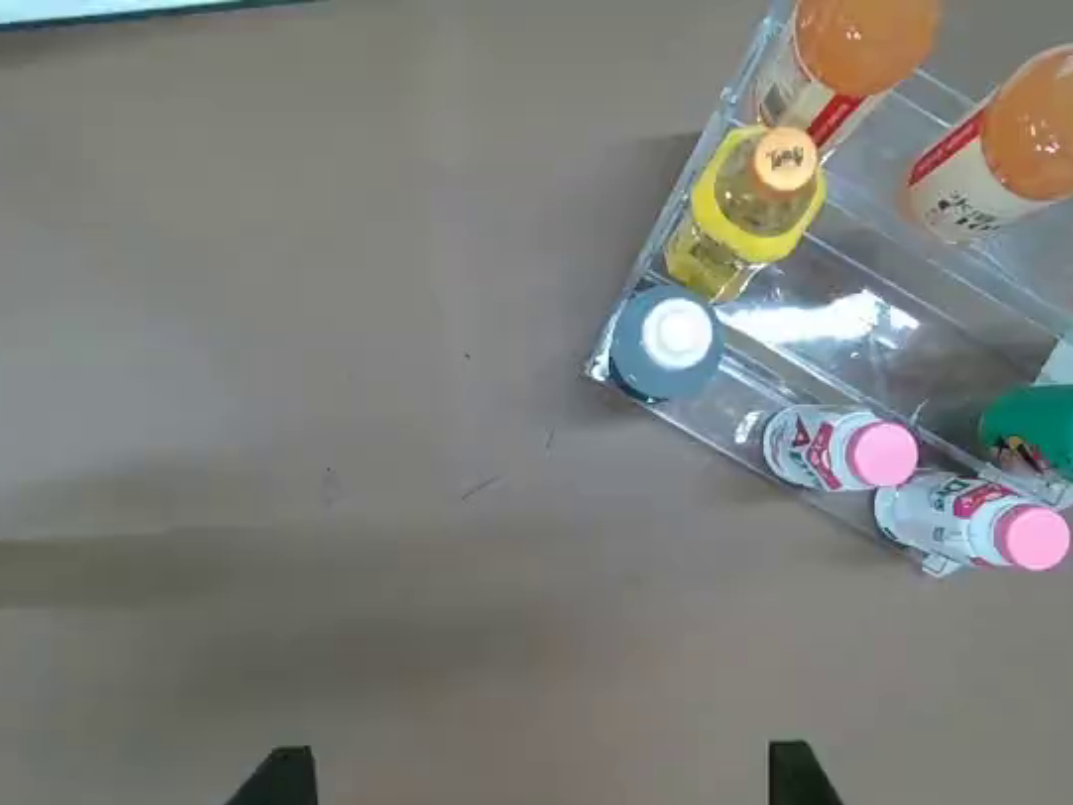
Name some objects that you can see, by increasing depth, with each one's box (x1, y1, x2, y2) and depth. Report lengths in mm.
yellow bottle: [664, 127, 825, 303], 351 mm
white bottle pink cap: [847, 422, 918, 488], 458 mm
white bottle pink cap: [994, 506, 1071, 571], 464 mm

